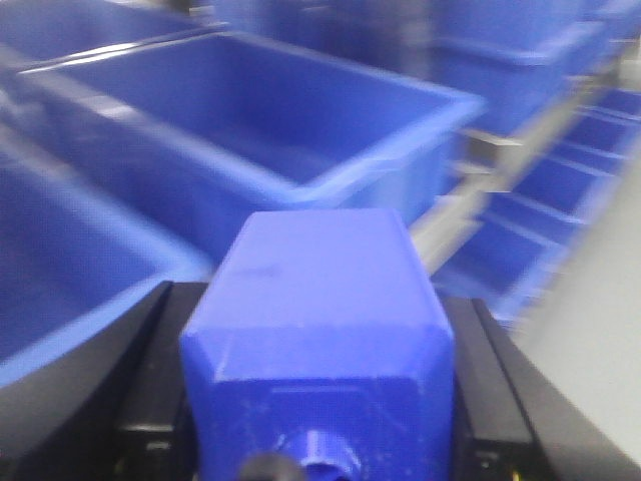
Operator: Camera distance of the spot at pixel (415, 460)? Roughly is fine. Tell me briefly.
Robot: About 8 centimetres.
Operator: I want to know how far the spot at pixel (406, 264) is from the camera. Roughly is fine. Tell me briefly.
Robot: Around 9 centimetres.
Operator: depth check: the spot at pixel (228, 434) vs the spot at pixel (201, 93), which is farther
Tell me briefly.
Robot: the spot at pixel (201, 93)
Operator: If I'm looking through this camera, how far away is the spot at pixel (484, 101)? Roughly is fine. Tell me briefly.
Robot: The camera is 89 centimetres from the spot at pixel (484, 101).
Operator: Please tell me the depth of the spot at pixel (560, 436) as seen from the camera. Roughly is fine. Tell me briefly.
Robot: The camera is 7 centimetres from the spot at pixel (560, 436).
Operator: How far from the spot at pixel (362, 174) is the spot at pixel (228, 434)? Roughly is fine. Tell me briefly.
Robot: They're about 42 centimetres apart.
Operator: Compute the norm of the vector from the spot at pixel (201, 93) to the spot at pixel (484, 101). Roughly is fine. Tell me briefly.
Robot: The distance is about 50 centimetres.
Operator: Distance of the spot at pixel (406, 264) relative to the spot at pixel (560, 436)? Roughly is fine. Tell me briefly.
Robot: They're about 4 centimetres apart.
